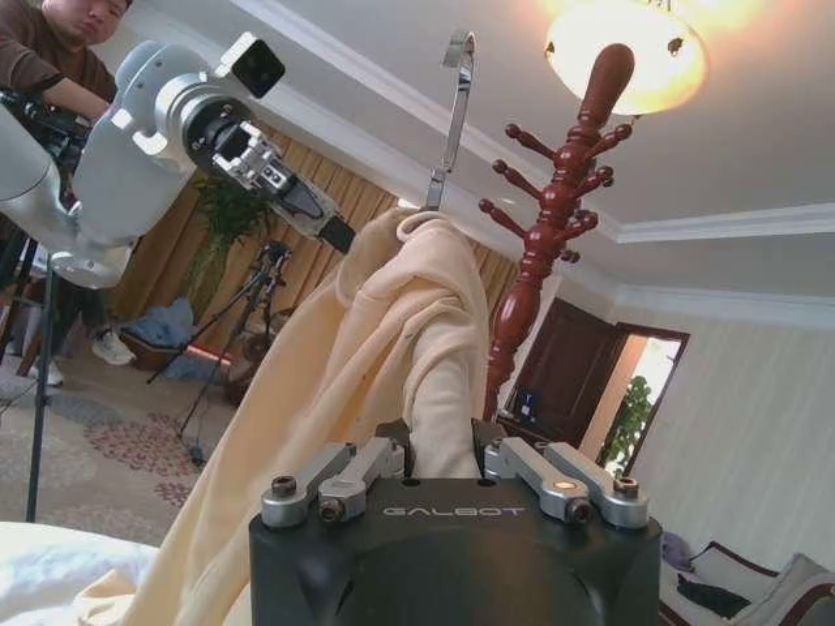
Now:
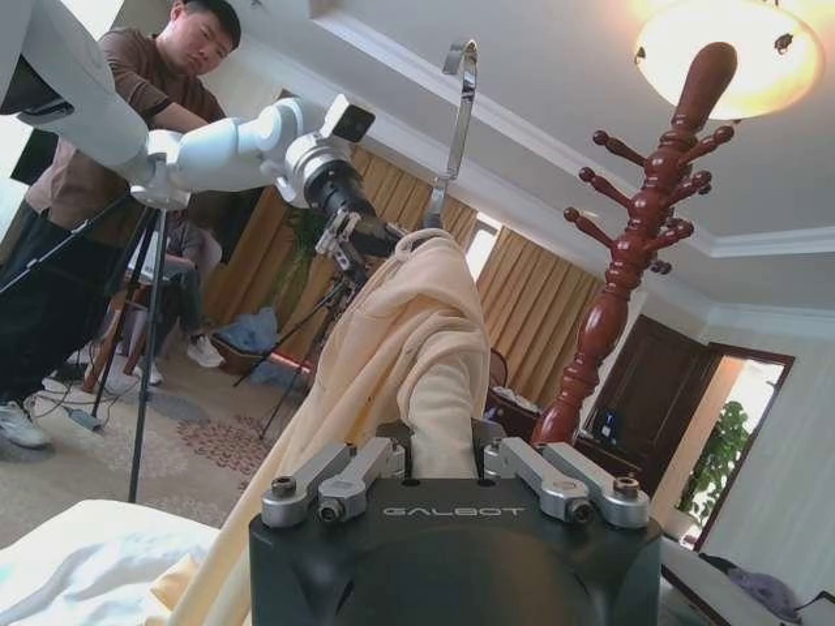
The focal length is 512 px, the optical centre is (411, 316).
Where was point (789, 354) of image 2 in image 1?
[686, 331]
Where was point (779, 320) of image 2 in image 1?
[676, 300]
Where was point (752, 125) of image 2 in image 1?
[649, 121]
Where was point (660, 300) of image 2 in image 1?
[573, 283]
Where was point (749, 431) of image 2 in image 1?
[652, 402]
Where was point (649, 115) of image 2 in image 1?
[556, 106]
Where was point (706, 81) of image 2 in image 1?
[608, 80]
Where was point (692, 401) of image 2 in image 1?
[602, 377]
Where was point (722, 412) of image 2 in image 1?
[629, 387]
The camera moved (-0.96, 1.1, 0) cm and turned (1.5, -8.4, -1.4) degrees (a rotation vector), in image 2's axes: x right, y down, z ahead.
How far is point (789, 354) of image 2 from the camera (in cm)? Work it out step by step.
Same point in image 1: (686, 331)
Lens distortion: small
Without the rotation = (686, 331) rotated by (-1.5, 8.4, 1.4) degrees = (792, 355)
Disparity in x = 792 - 789 = 3 px, too small to triangulate
Depth by eye ≈ 409.7 cm
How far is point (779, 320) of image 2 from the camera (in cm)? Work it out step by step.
Same point in image 1: (676, 300)
Lens distortion: small
Without the rotation = (676, 300) rotated by (-1.5, 8.4, 1.4) degrees = (780, 321)
Disparity in x = 780 - 779 = 1 px, too small to triangulate
Depth by eye ≈ 433.3 cm
